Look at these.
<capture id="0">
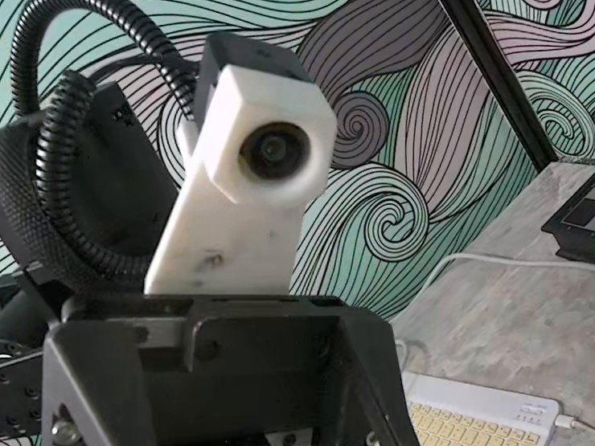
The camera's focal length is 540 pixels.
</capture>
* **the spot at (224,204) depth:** 184 mm
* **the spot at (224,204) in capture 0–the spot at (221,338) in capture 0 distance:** 44 mm
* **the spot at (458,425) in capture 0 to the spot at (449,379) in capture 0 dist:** 76 mm
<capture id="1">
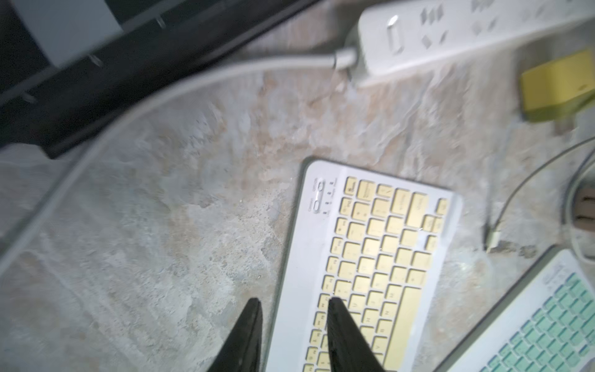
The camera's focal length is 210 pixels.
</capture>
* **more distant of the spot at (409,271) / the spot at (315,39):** the spot at (409,271)
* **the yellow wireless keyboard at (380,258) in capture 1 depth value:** 199 mm
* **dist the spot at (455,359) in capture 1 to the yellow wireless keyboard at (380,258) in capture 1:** 142 mm
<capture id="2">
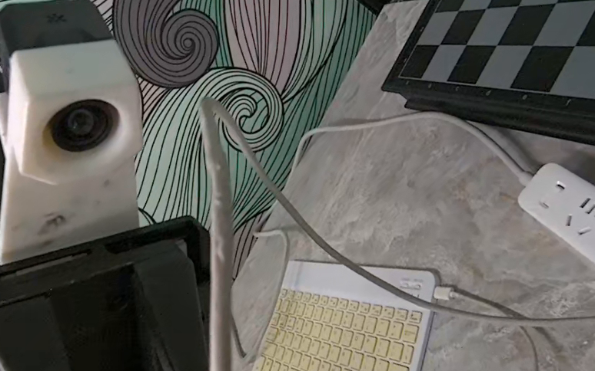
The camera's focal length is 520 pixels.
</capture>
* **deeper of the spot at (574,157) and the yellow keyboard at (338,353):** the yellow keyboard at (338,353)
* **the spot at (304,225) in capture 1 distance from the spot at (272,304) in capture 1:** 75 mm
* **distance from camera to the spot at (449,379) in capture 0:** 594 mm
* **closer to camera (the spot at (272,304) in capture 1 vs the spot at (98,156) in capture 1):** the spot at (98,156) in capture 1
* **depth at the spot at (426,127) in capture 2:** 608 mm
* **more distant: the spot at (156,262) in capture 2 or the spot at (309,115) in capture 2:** the spot at (309,115) in capture 2
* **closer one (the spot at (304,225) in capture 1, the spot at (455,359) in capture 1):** the spot at (304,225) in capture 1
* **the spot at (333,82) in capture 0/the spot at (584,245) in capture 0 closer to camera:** the spot at (584,245) in capture 0
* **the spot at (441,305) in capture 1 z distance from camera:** 217 mm
